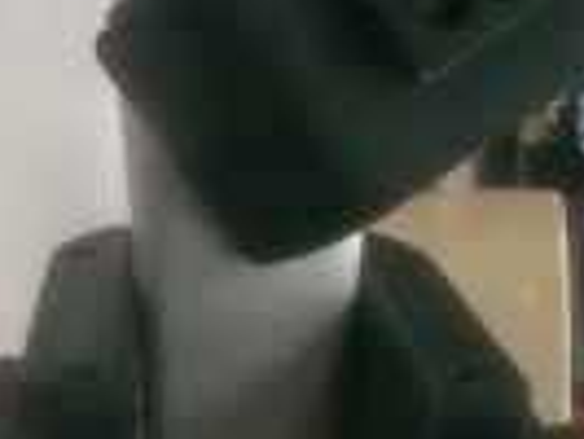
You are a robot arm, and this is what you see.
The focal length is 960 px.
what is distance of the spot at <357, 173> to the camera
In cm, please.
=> 7.1 cm
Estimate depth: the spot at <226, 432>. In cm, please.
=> 8.0 cm
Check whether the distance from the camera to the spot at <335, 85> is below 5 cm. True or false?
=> false
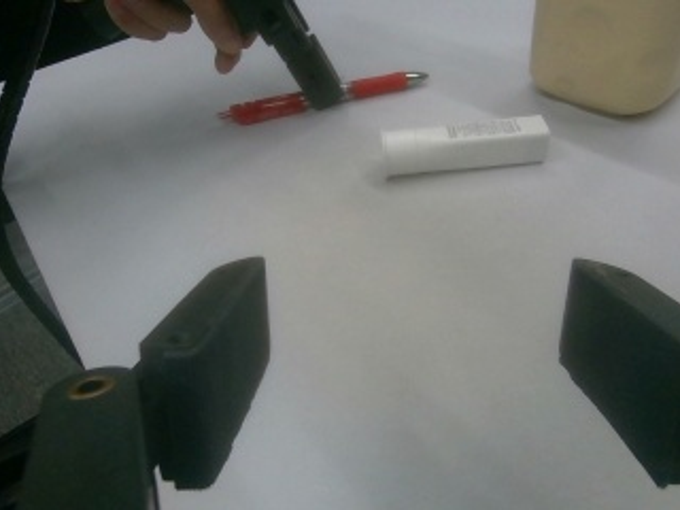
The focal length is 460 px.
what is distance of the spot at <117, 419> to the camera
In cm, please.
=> 6.0 cm
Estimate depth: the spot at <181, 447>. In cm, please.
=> 7.0 cm
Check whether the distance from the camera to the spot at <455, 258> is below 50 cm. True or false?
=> true
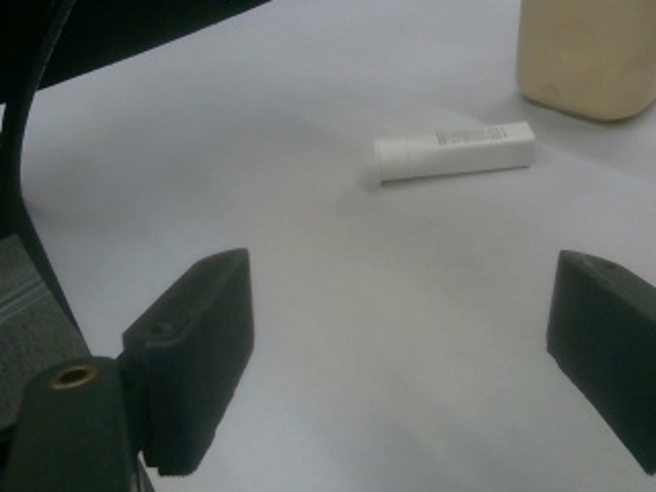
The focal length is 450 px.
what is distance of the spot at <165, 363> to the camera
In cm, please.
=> 6.8 cm
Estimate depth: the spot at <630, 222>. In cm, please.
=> 20.7 cm
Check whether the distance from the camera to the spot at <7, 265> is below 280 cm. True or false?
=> true
